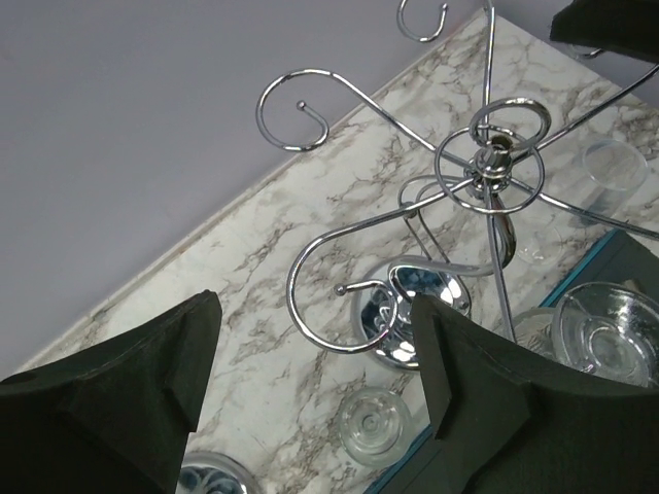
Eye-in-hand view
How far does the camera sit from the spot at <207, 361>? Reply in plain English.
5.3 inches, roughly.
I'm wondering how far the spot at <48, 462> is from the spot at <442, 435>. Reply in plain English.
3.6 inches or so.
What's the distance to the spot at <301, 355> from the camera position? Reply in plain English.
It's 19.6 inches away.
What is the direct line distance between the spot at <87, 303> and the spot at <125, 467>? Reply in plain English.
roughly 20.7 inches
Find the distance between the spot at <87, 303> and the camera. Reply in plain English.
Depth: 20.7 inches.
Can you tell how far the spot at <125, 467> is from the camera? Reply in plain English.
About 3.2 inches.
